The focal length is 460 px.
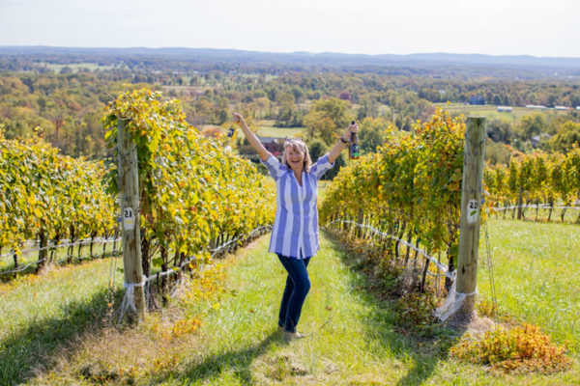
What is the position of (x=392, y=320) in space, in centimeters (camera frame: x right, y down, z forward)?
(107, 133, 484)

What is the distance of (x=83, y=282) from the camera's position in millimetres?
6496

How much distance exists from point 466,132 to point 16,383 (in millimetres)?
4338

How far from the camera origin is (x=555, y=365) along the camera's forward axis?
3.58 meters

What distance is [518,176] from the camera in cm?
2306

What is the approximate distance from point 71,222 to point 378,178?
7089mm

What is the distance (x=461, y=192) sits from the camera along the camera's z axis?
472cm

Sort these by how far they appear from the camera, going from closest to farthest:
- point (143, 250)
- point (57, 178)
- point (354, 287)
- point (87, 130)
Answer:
point (143, 250)
point (354, 287)
point (57, 178)
point (87, 130)

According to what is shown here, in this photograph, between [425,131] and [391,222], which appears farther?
[391,222]

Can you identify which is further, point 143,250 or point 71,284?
point 71,284

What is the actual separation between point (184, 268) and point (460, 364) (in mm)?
4018

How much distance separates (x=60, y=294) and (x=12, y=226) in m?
3.33

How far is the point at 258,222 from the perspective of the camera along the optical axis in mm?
13242

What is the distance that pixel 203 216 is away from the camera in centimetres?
572

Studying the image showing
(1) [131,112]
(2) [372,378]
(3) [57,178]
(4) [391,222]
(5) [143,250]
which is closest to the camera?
(2) [372,378]

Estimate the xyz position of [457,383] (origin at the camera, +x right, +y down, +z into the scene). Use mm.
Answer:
(1244, 1416, 3447)

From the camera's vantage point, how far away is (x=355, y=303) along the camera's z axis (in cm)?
543

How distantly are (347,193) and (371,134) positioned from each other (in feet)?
201

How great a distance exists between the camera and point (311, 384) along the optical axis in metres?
3.48

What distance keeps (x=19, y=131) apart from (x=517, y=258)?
2611 inches

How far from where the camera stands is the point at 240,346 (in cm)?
409

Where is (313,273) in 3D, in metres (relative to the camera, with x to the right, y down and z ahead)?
(0.36, 1.23, 7.06)

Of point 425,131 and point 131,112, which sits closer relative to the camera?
point 131,112
